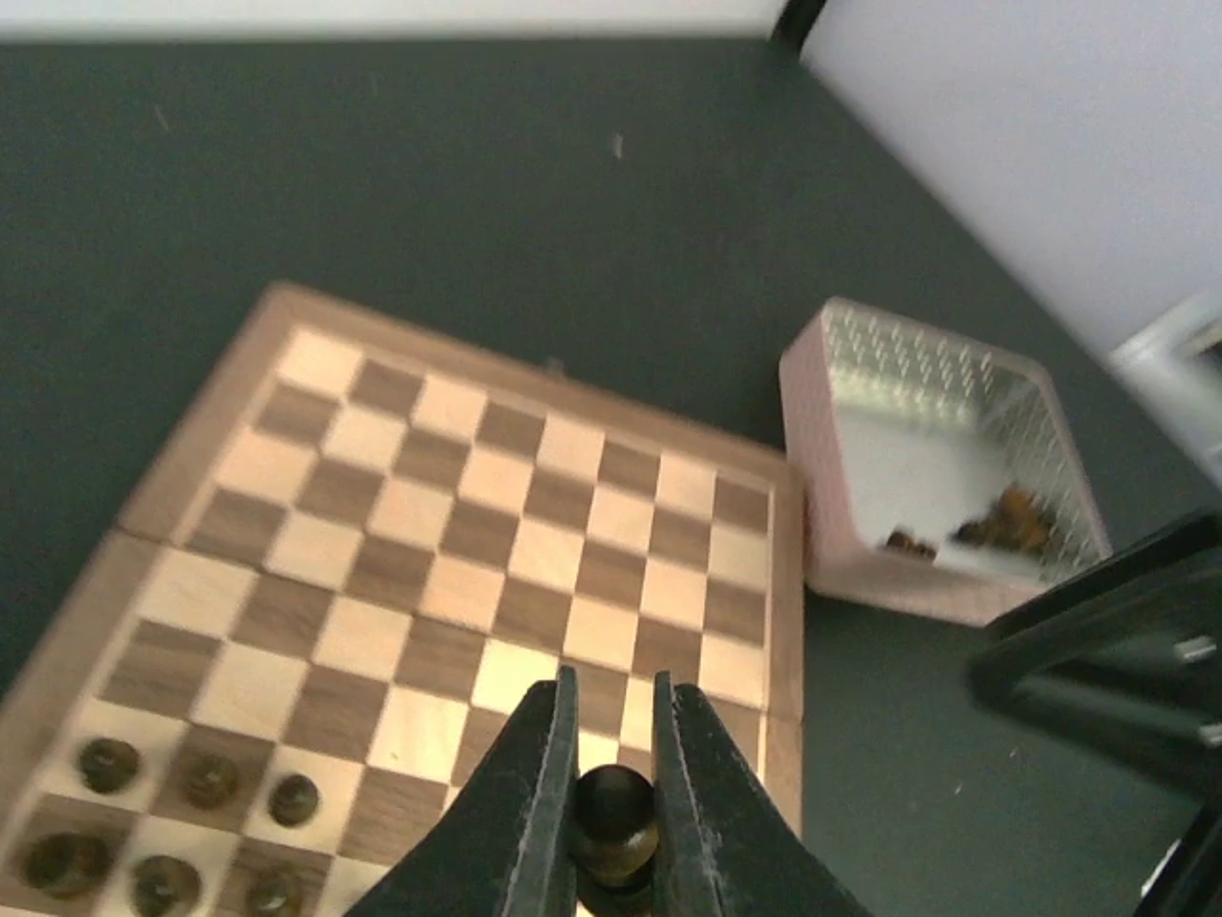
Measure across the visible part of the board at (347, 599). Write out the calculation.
Actual span ≈ 30.1 cm
Opposite edges: (65, 599), (800, 599)
Apparent span = 800 - 65 = 735 px
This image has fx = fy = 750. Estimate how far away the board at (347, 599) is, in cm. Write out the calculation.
Distance = focal length · actual span / apparent span = 750 · 30.1 / 735 = 30.7 cm
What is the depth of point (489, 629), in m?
0.304
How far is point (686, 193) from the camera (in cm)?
55.7
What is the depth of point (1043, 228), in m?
0.675
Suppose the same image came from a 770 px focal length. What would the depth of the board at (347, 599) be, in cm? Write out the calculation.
Distance = focal length · actual span / apparent span = 770 · 30.1 / 735 = 31.5 cm
